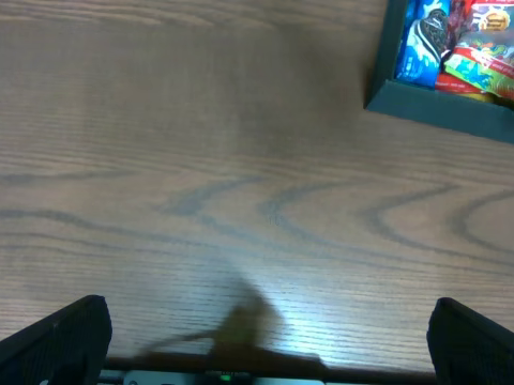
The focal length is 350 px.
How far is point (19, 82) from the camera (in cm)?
40.6
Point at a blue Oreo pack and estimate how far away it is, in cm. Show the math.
Pixel: (424, 39)
Endpoints: (403, 36), (446, 45)
Span in pixels = √((446 - 403)² + (45 - 36)²) = 44 px
Physical span ≈ 4.0 cm
Depth = focal length · physical span / span in pixels = 350 · 4.0 / 44 = 31.8 cm
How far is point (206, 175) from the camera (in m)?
0.390
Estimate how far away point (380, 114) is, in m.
0.395
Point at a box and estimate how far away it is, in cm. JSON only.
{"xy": [483, 119], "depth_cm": 35.0}
